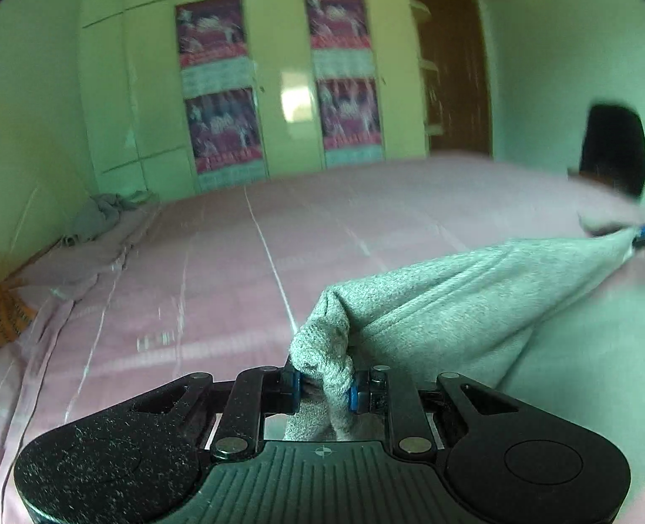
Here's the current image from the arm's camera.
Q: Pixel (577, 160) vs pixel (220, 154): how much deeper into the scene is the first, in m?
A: 0.24 metres
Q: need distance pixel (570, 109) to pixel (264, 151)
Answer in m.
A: 2.33 metres
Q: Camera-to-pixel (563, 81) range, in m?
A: 1.65 metres
